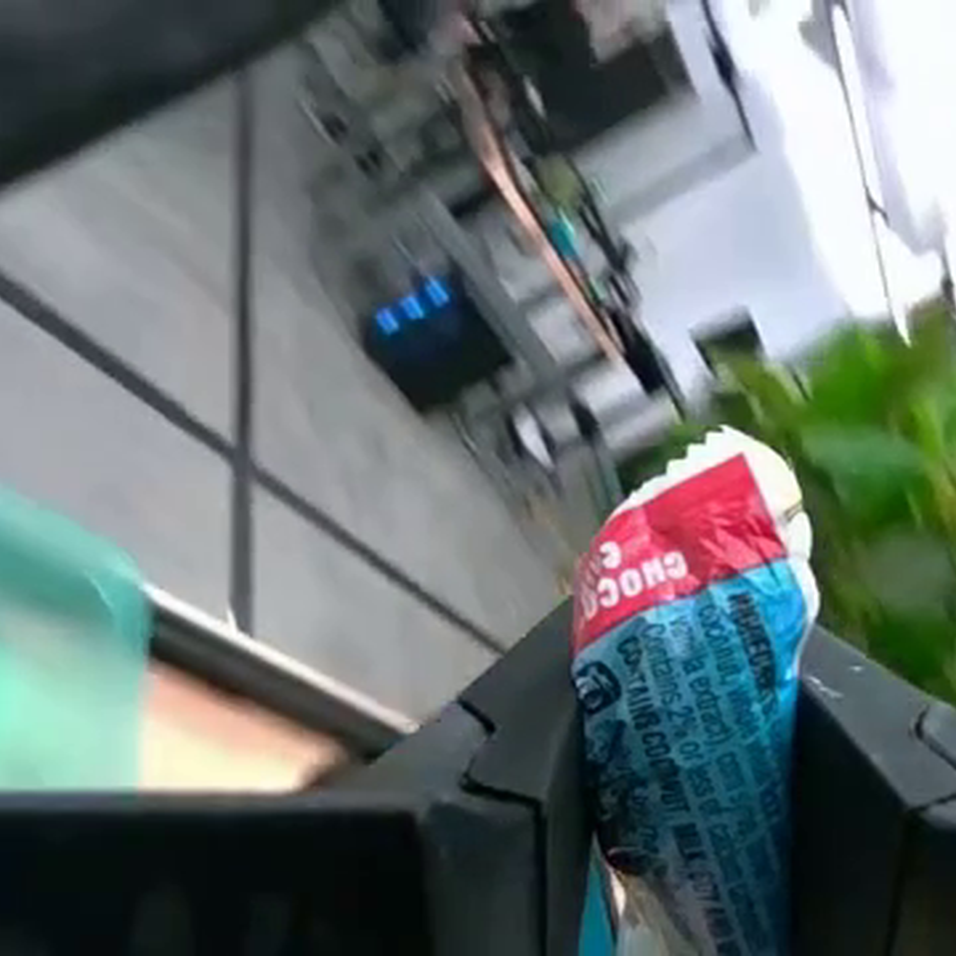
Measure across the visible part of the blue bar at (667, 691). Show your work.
True size ≈ 2.1 cm
Endpoints: (574, 691), (797, 691)
Size in the image = 797 - 574 = 223 px
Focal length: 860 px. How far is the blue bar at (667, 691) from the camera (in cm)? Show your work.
Depth = focal length * true size / size in the image = 860 * 2.1 / 223 = 8.1 cm
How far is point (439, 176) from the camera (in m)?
4.565
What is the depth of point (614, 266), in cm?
462.8
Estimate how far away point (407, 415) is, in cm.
383.6
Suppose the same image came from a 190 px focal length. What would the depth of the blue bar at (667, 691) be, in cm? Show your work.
Depth = focal length * true size / size in the image = 190 * 2.1 / 223 = 1.8 cm
